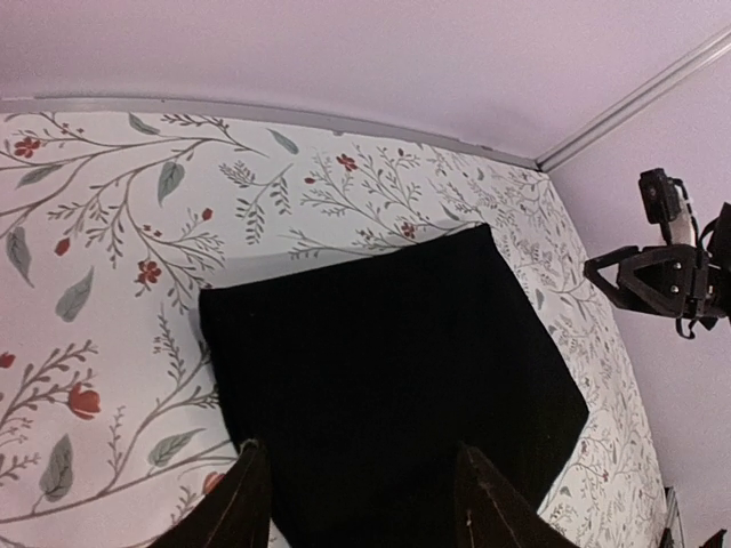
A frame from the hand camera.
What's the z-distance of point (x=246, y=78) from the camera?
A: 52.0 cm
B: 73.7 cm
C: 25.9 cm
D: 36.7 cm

C

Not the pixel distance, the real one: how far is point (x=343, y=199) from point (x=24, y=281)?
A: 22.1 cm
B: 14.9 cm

A

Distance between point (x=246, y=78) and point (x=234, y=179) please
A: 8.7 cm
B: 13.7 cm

A

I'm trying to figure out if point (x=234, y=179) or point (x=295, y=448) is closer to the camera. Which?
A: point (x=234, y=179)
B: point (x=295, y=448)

B

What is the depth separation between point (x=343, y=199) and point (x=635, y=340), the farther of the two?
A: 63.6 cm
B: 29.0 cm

B

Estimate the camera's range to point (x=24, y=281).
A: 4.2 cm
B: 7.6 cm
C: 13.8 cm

C

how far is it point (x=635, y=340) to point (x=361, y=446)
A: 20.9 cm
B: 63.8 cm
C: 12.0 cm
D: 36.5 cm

B

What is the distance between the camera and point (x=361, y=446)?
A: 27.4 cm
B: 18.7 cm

B

